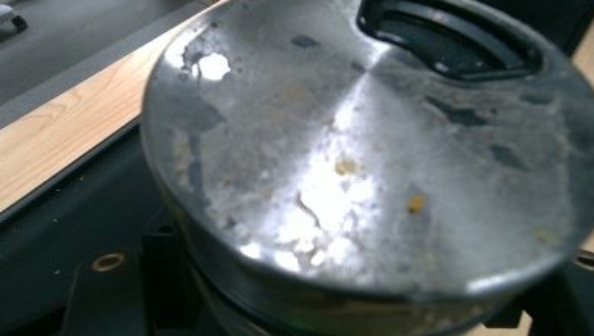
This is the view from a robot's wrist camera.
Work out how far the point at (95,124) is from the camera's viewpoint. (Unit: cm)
roughly 21.3 cm
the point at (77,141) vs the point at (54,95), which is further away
the point at (54,95)
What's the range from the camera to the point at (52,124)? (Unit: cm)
roughly 21.3 cm
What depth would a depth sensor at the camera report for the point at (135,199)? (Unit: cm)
roughly 17.3 cm
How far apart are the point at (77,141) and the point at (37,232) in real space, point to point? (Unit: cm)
roughly 6.4 cm
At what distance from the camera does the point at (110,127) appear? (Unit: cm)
roughly 21.1 cm
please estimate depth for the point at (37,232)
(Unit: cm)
roughly 16.3 cm
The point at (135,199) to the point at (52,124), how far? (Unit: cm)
roughly 9.6 cm
